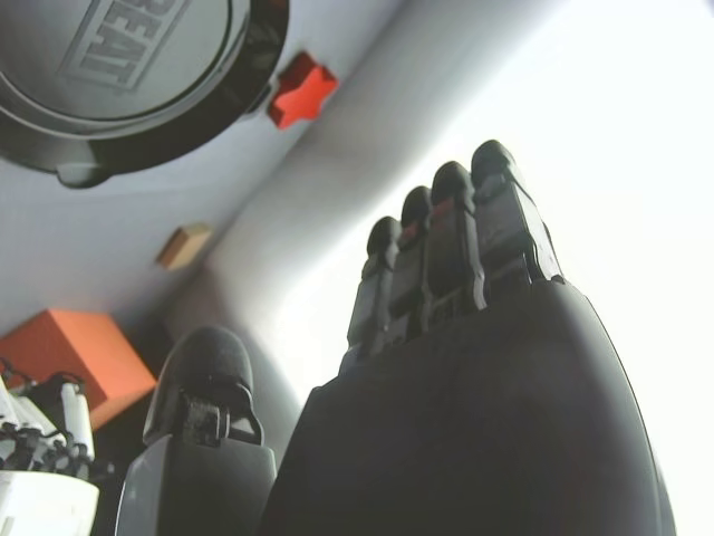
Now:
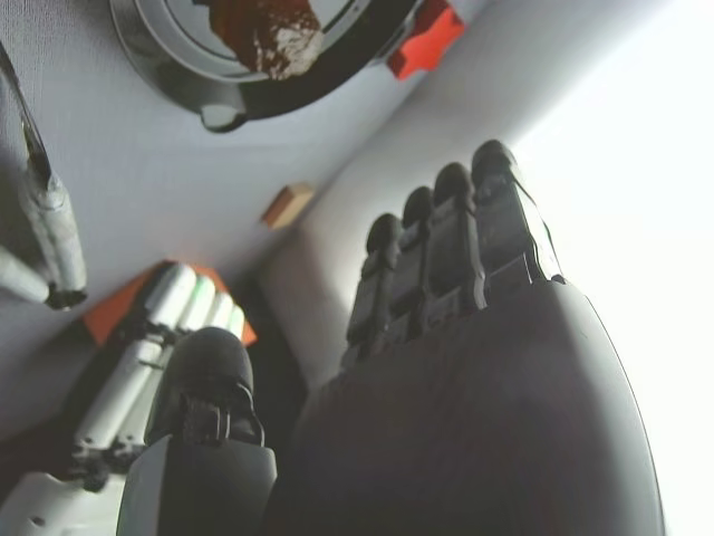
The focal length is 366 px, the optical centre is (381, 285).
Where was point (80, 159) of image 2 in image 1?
out of view
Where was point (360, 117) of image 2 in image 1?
[251, 161]
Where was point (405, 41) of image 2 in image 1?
[277, 97]
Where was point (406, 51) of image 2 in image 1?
[281, 105]
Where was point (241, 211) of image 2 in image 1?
[129, 255]
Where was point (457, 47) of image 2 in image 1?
[339, 98]
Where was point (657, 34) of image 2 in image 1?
[503, 92]
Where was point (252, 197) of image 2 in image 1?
[140, 240]
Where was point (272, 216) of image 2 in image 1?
[168, 257]
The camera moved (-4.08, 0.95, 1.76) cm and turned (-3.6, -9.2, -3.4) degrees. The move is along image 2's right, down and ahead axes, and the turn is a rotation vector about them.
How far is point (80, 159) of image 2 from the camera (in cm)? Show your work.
In image 1: out of view, so can't triangulate
Estimated depth ≈ 20.1 cm
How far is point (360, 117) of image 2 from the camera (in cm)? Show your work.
In image 1: (251, 161)
Lens distortion: small
Without the rotation = (251, 161) rotated by (3.6, 9.2, 3.4) degrees = (320, 135)
Shift in x = 320 - 360 = -40 px
Pixels from centre = 320 - 381 = -61 px
Depth = (focal length * move right - pixels from centre * move ahead) / shift = (366 * (-4.08) - (-61) * 1.76) / (-40) = (-1493.28 - (-107.36)) / (-40) = -1385.92 / (-40) = 34.6 cm
